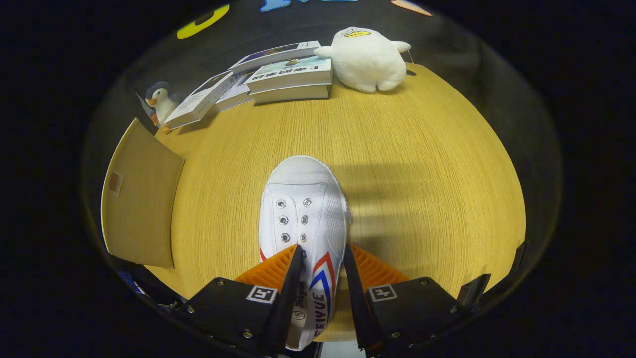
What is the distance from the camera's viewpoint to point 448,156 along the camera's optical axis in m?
0.19

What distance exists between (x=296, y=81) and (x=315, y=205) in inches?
9.94

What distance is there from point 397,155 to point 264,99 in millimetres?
282

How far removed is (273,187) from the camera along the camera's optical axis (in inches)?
6.21

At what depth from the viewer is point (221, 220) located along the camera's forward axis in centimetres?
20.0

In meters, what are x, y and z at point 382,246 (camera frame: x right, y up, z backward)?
(0.067, -0.079, -0.162)

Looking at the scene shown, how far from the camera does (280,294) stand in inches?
2.81

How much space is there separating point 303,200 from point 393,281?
106mm

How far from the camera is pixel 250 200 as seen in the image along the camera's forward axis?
0.21 metres

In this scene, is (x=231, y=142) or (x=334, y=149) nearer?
(x=334, y=149)

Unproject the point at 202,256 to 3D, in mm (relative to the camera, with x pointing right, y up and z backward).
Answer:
(-191, -129, -181)

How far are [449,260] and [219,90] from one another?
0.60 m

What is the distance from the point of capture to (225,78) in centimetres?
28.9

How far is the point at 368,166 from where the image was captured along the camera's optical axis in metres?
0.20

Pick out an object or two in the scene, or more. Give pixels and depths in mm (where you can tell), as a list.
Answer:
- tabletop (422, 164): 192 mm
- white plush duck (367, 59)
- penguin toy (160, 102)
- white shoe (303, 219): 141 mm

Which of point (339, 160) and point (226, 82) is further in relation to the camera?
point (226, 82)

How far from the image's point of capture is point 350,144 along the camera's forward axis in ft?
0.72

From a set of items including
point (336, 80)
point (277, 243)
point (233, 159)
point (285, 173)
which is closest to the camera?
point (277, 243)
